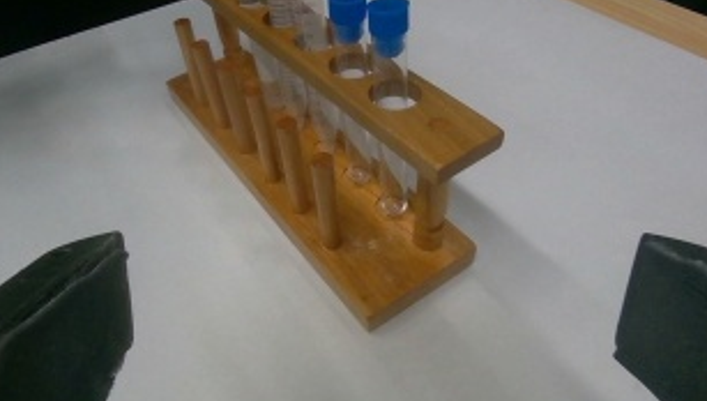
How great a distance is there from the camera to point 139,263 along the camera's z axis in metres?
0.264

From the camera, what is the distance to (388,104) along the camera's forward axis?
0.223 meters

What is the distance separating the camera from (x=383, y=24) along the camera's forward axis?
0.194m

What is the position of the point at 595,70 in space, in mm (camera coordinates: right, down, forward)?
(172, -93, 372)

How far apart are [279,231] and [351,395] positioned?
0.101m

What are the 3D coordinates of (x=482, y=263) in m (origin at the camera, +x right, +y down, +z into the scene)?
(0.065, 0.033, 0.259)

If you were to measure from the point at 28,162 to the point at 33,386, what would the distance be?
327 mm

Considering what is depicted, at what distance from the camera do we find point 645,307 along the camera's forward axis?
81 mm

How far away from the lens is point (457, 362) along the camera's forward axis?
22.2cm

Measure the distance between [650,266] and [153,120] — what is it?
0.339 meters

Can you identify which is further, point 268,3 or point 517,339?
point 268,3

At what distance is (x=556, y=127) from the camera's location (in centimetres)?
33.1

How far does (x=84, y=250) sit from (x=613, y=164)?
303 mm

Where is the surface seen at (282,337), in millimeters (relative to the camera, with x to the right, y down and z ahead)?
(-34, 65, 232)

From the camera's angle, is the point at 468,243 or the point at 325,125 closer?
the point at 468,243

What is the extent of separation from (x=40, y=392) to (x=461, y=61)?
1.223 ft

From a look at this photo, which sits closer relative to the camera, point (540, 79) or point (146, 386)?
point (146, 386)

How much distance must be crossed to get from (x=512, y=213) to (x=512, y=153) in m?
0.050

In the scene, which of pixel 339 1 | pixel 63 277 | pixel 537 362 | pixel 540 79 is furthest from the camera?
pixel 540 79

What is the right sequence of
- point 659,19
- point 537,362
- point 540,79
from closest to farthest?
point 537,362 < point 540,79 < point 659,19

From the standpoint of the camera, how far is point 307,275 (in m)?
0.257

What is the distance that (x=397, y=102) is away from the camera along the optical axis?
222 millimetres

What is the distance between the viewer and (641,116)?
1.102 ft
